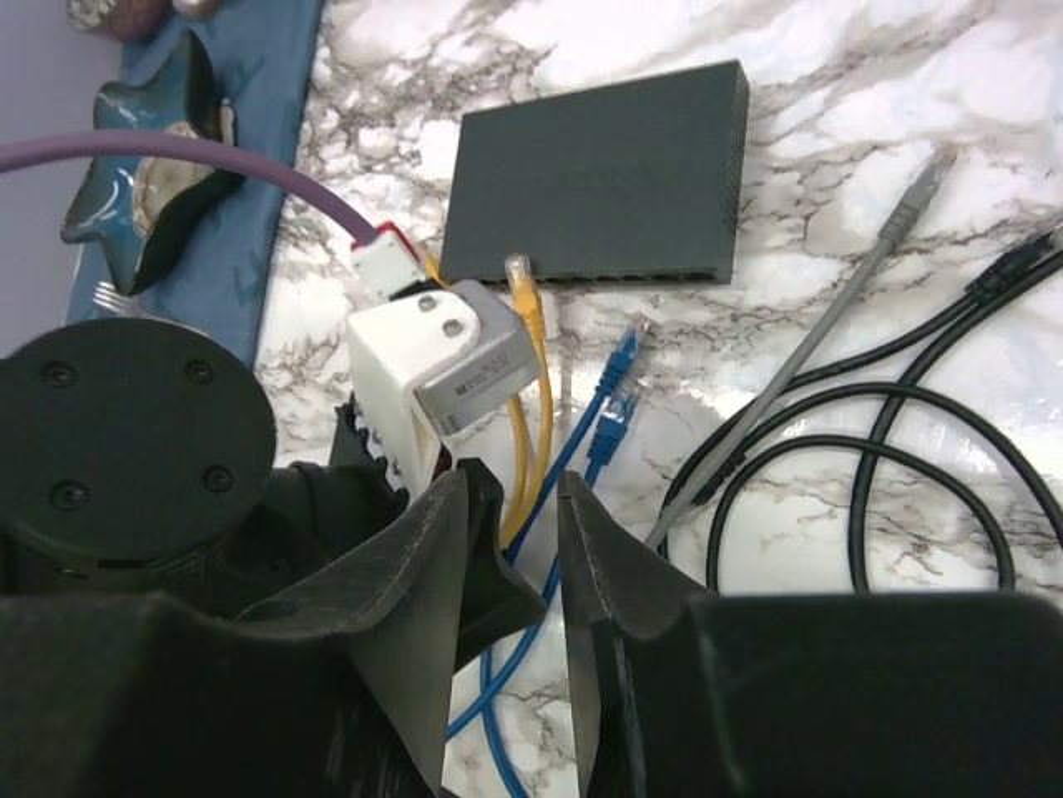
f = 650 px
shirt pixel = Not in the image.
yellow plug position in the image = (522, 286)
pixel of the black switch = (598, 175)
